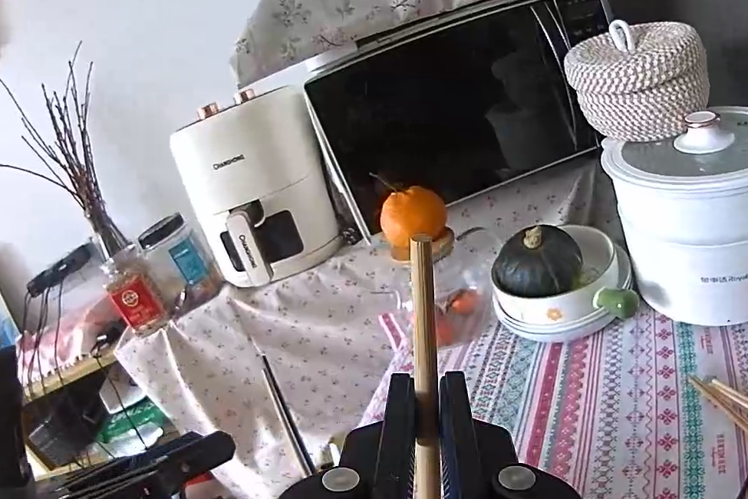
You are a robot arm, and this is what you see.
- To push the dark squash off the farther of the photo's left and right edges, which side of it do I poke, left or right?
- right
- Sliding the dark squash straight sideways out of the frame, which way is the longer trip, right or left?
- left
